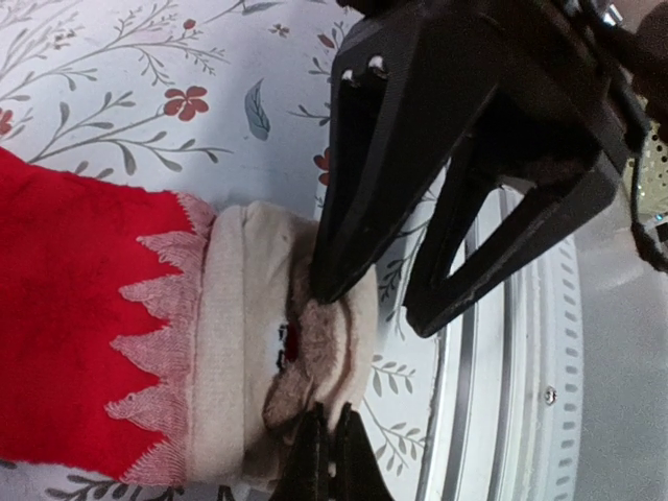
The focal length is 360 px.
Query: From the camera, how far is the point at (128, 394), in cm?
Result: 6.9
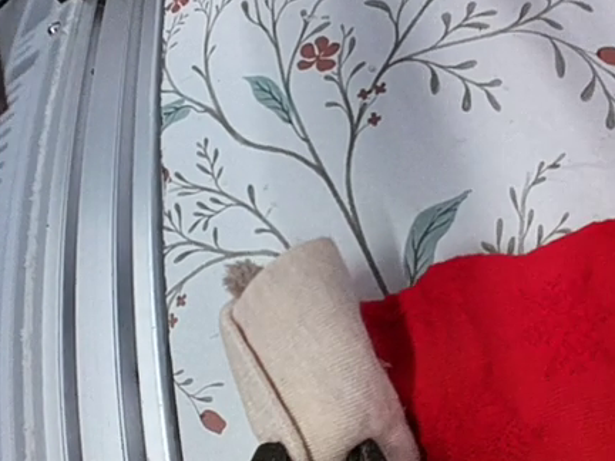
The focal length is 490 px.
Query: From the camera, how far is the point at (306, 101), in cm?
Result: 15.2
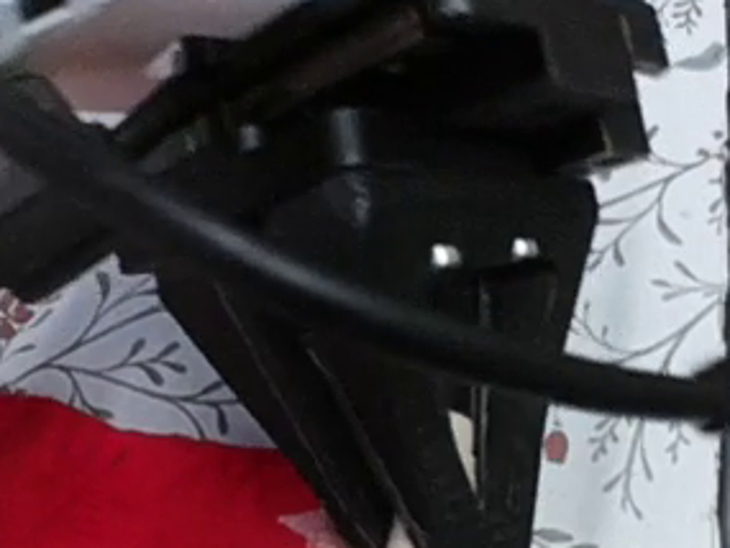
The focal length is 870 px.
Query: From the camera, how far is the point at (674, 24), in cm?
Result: 28.7
